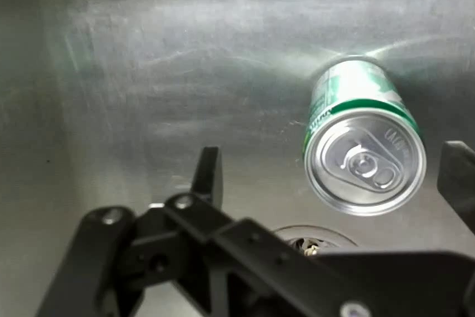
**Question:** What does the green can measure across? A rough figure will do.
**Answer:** About 5 centimetres across.

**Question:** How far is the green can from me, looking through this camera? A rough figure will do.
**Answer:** The camera is 18 centimetres from the green can.

